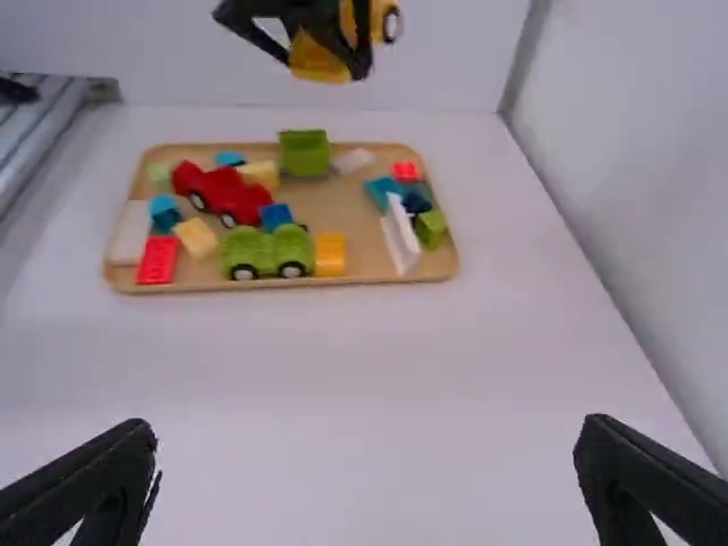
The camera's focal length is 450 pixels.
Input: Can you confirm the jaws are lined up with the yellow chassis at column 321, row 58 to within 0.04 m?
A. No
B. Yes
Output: A
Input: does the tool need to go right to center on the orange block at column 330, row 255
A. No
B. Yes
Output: A
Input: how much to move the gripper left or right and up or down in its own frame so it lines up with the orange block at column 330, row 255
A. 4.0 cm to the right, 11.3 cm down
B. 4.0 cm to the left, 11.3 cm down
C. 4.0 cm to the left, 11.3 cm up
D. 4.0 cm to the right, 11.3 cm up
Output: B
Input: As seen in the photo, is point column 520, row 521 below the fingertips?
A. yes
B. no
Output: A
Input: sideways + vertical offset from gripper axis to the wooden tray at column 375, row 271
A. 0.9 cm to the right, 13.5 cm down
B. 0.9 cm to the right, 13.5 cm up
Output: A
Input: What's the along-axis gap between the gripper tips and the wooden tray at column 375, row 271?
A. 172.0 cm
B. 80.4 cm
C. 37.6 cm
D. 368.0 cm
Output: C
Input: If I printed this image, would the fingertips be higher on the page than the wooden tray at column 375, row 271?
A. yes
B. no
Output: B
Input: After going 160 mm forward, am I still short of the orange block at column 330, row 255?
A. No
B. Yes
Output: B
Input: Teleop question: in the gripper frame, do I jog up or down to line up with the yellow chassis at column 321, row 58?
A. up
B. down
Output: A
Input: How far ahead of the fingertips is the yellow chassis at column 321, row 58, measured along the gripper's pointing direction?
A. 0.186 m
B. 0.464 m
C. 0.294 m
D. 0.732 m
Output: C
